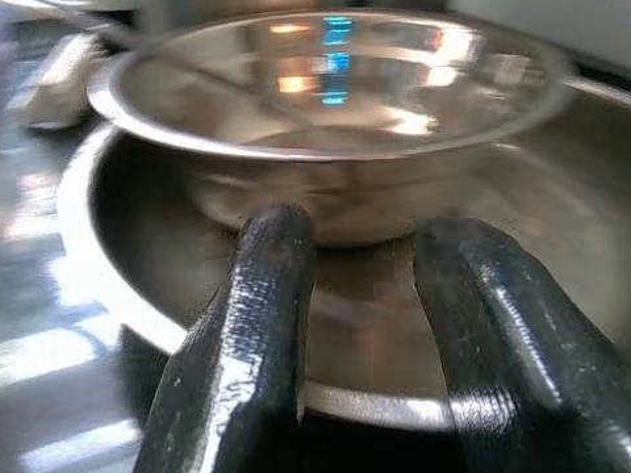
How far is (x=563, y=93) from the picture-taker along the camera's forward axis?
0.155 metres

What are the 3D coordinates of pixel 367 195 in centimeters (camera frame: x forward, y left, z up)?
(13.7, -1.3, 1.1)

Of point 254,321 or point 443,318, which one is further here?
point 443,318

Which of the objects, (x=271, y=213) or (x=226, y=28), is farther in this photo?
(x=226, y=28)

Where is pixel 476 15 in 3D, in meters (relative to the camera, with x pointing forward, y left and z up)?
(0.480, -0.148, 0.205)

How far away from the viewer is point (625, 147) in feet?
0.572

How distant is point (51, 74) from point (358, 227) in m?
0.194

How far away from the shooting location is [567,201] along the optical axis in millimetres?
181

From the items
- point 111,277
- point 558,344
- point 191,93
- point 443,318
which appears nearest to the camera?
point 558,344

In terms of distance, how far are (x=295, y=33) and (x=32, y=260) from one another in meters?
0.136

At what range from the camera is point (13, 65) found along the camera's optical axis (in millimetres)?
336

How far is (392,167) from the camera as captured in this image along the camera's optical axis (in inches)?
4.78

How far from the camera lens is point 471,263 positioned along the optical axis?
0.078m

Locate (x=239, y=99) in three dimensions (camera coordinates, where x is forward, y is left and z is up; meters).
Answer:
(0.207, 0.030, 0.055)

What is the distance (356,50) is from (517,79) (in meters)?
0.067

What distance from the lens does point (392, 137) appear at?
0.203 meters

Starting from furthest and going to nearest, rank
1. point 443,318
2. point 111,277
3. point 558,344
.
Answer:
point 111,277, point 443,318, point 558,344

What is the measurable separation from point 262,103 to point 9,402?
5.45 inches

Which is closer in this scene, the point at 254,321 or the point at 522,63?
the point at 254,321

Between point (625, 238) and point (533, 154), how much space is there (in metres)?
0.045

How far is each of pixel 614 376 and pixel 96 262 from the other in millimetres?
99

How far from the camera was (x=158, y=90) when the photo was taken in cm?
17.6

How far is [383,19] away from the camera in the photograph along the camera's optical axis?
209 mm
